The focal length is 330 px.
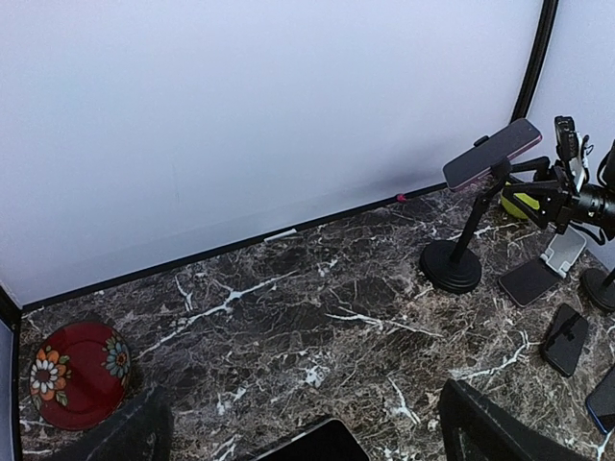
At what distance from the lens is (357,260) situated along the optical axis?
0.524 metres

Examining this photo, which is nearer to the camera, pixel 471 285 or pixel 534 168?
pixel 534 168

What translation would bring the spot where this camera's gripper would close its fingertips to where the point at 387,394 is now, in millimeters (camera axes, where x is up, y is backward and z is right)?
(-143, -266, 104)

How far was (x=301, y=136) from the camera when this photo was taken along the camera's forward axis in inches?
19.47

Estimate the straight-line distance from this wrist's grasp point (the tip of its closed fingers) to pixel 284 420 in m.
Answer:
0.288

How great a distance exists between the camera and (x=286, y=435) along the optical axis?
318mm

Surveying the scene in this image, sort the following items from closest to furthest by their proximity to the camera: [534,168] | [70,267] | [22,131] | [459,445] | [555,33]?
[459,445] < [22,131] < [534,168] < [70,267] < [555,33]

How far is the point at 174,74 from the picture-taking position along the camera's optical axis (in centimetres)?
35.0

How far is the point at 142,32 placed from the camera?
298 millimetres

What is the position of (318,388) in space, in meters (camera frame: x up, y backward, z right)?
(-0.187, -0.364, 0.023)

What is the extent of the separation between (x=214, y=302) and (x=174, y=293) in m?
0.064

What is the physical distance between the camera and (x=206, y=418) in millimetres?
326

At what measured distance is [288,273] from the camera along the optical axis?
1.633 feet

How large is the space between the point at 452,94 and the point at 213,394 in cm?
66.5

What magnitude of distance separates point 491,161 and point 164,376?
1.602 ft

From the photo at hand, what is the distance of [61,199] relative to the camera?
366mm

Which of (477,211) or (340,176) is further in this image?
(340,176)

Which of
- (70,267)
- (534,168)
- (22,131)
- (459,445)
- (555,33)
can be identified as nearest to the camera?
(459,445)

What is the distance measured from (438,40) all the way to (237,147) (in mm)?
402

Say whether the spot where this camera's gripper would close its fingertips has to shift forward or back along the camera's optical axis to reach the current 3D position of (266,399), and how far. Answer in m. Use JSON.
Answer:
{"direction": "forward", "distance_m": 0.258}

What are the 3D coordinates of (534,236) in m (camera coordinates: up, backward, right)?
(-0.010, -0.593, 0.511)

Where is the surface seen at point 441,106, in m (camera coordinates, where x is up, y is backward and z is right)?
(0.252, -0.589, 0.285)

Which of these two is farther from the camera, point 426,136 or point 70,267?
point 426,136

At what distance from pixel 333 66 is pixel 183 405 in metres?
0.494

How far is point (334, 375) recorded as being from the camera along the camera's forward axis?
377mm

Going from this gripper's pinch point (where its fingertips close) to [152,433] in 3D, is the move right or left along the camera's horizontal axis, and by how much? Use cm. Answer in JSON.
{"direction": "left", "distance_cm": 4.6}

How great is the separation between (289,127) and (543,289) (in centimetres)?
52.0
